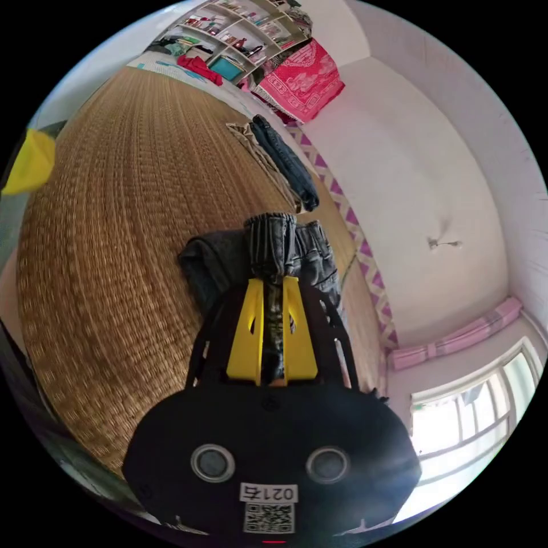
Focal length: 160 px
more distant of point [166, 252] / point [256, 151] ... point [256, 151]
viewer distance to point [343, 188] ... 161 centimeters
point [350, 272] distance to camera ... 94 centimeters
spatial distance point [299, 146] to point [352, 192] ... 91 centimeters
